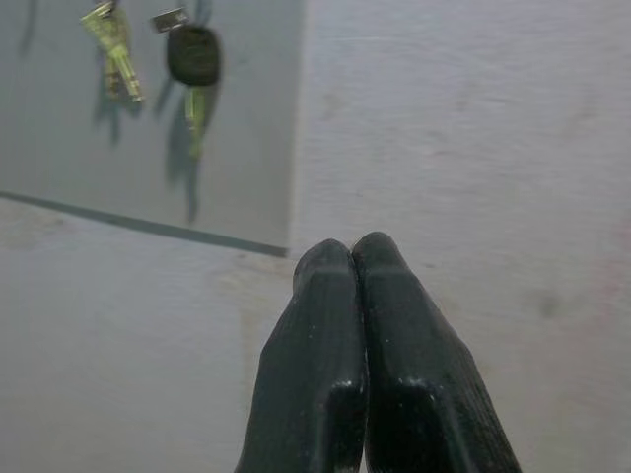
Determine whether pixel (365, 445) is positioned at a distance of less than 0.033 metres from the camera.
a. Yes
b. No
b
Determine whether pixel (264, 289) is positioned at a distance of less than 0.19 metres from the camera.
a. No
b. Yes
a
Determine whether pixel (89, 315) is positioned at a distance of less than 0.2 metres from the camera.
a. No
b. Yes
a
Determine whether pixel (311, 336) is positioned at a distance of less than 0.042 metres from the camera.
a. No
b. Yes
a
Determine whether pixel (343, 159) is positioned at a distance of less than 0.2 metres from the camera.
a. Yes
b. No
b
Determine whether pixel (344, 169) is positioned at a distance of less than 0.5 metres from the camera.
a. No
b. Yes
b
